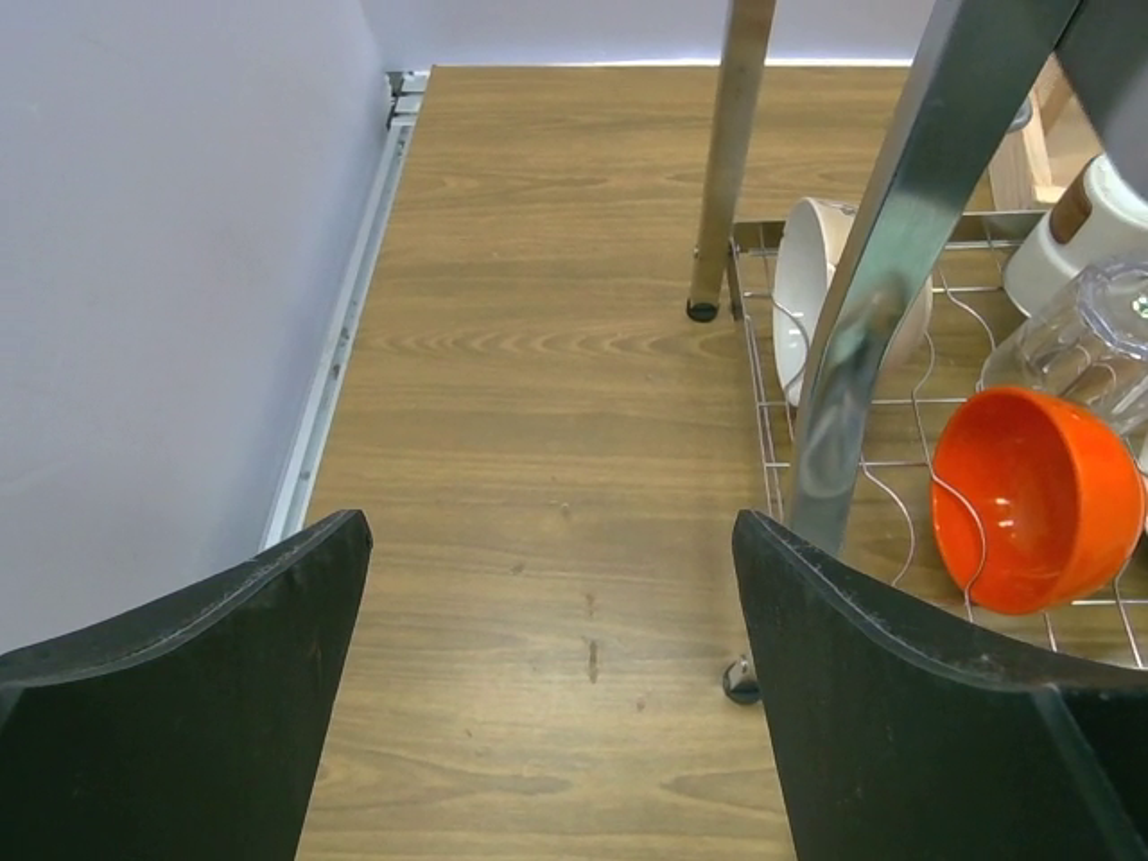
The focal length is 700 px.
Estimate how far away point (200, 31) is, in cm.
40.9
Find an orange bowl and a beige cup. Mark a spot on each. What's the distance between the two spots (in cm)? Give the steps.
Orange bowl: pixel (1037, 488), depth ≈ 35.7 cm
Beige cup: pixel (818, 225), depth ≈ 37.7 cm
Gap across the image ≈ 17.7 cm
Depth gap = 37.7 - 35.7 = 2.0 cm
Total distance = sqrt(gap across the image^2 + depth gap^2) = sqrt(17.7^2 + 2.0^2) = 17.8 cm
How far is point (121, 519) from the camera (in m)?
0.362
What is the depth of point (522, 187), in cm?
58.6
